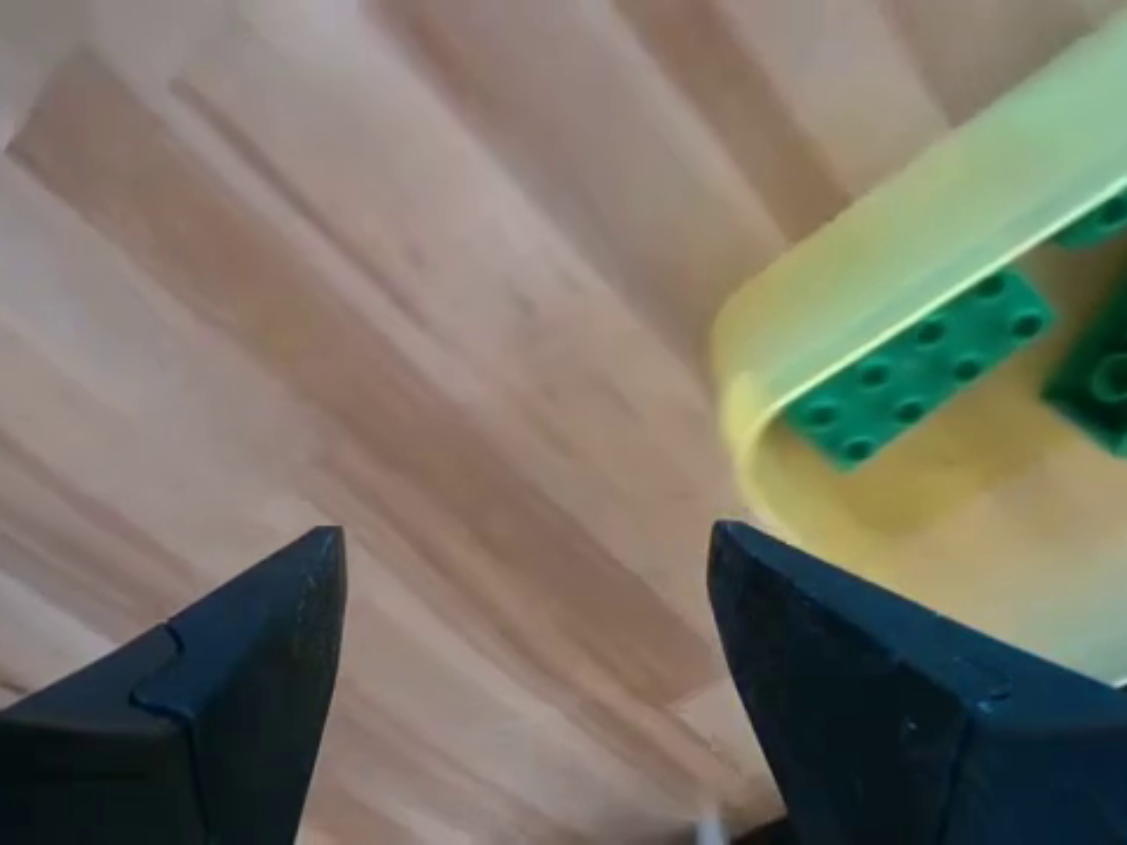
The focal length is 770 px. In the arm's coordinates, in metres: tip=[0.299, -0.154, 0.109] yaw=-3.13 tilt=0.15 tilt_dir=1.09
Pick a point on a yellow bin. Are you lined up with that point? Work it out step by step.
Yellow bin: at (1020, 529)
Spot straight below the gripper: (531, 290)
Error right in the image ~ 0.166 m
Error up in the image ~ -0.082 m
Image right, in the arm's axes = (cos(yaw), sin(yaw)) = (cos(-3.13), sin(-3.13)) = (-1.000, -0.012)
Image up, in the arm's axes = (-sin(yaw), cos(yaw)) = (0.012, -1.000)
Move = error right * image right + error up * image up = 0.166 * (-1.000, -0.012) + (-0.082) * (0.012, -1.000) = (-0.167, 0.080) m
Goal = tip + move = (0.299, -0.154) + (-0.167, 0.080) = (0.132, -0.074) m
Distance to move = sqrt((-0.167)**2 + 0.080**2) = 0.185 m
Lined up (within 0.02 m)? 0.185 >= 0.02, so no
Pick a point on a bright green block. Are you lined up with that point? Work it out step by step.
Bright green block: at (1123, 219)
Spot straight below the gripper: (531, 290)
Error right in the image ~ 0.134 m
Error up in the image ~ 0.027 m
Image right, in the arm's axes = (cos(yaw), sin(yaw)) = (cos(-3.13), sin(-3.13)) = (-1.000, -0.012)
Image up, in the arm's axes = (-sin(yaw), cos(yaw)) = (0.012, -1.000)
Move = error right * image right + error up * image up = 0.134 * (-1.000, -0.012) + 0.027 * (0.012, -1.000) = (-0.134, -0.029) m
Goal = tip + move = (0.299, -0.154) + (-0.134, -0.029) = (0.165, -0.183) m
Distance to move = sqrt((-0.134)**2 + (-0.029)**2) = 0.137 m
Lined up (within 0.02 m)? 0.137 >= 0.02, so no
